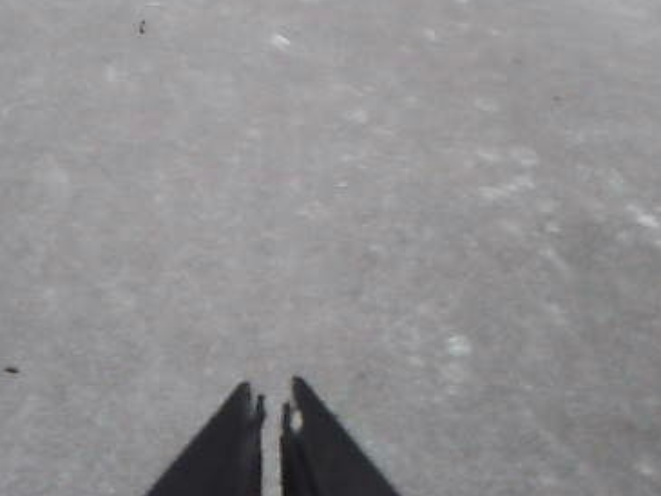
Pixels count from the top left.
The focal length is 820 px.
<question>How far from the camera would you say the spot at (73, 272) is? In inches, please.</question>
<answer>11.3 in.</answer>
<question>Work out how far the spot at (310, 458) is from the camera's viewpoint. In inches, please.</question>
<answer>Close to 3.9 in.</answer>
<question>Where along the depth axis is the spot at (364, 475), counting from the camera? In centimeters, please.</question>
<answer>I'd say 9.7 cm.</answer>
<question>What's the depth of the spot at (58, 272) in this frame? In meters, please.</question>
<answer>Looks like 0.286 m.</answer>
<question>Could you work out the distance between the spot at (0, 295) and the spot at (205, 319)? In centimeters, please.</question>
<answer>~6.9 cm</answer>
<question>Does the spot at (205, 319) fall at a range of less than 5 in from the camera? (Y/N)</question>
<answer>N.</answer>
